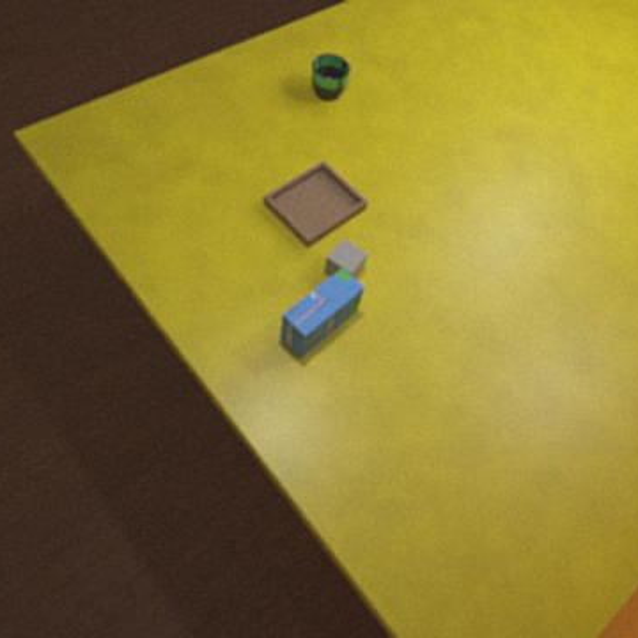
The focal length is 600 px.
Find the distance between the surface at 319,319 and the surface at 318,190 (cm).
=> 27 cm.
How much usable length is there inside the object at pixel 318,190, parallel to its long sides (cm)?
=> 11 cm.
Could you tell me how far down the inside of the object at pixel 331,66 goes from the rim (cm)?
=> 5 cm.
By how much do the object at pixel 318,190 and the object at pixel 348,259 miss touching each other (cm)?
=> 4 cm.
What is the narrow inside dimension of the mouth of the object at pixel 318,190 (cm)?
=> 9 cm.
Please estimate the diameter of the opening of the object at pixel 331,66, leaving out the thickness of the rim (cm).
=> 6 cm.
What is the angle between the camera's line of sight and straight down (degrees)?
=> 29 deg.
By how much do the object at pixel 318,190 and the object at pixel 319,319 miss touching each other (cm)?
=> 8 cm.
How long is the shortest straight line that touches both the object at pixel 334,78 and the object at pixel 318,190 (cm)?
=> 15 cm.
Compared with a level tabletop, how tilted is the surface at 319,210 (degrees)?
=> 0 deg.
